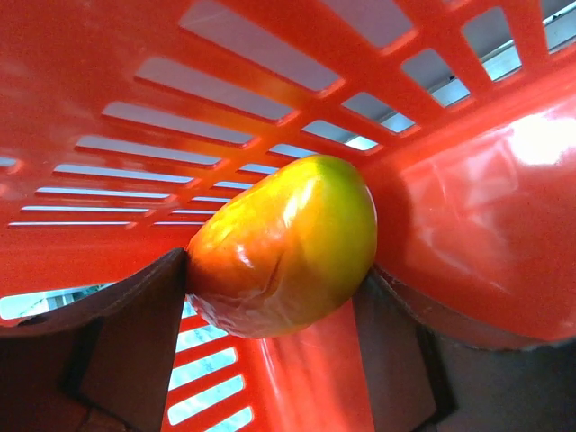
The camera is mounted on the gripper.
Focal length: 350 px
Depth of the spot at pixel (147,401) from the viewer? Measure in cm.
9.1 cm.

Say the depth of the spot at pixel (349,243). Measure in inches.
4.2 in.

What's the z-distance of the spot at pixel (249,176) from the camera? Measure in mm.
127 mm.

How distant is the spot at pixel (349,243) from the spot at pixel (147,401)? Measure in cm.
7.0 cm.

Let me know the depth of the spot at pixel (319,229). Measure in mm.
103 mm.

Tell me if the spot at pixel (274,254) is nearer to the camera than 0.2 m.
Yep.

